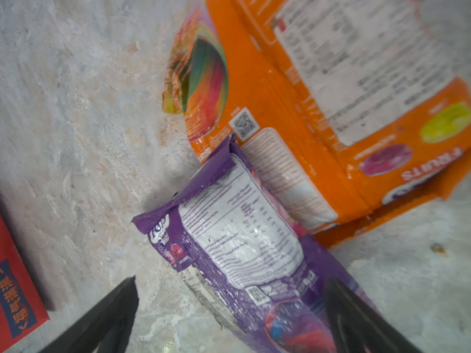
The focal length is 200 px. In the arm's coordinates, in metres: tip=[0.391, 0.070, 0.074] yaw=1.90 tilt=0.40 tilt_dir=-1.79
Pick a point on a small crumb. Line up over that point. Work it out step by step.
Small crumb: at (437, 248)
Spot straight below the gripper: (256, 226)
Gap right in the picture ~ 0.105 m
Gap up in the picture ~ 0.006 m (measured in the arm's xy plane; from this camera angle, the point appears below the landing spot)
Picture right, in the arm's axes = (cos(yaw), sin(yaw)) = (cos(1.90), sin(1.90)) = (-0.323, 0.946)
Picture up, in the arm's axes = (-sin(yaw), cos(yaw)) = (-0.946, -0.323)
Move = gap right * picture right + gap up * picture up = 0.105 * (-0.323, 0.946) + 0.006 * (-0.946, -0.323) = (-0.040, 0.097) m
Target = tip + move = (0.391, 0.070) + (-0.040, 0.097) = (0.351, 0.167) m
Length of the move = sqrt((-0.040)**2 + 0.097**2) = 0.105 m
Lined up before the move (within 0.02 m)? 0.105 >= 0.02, so no
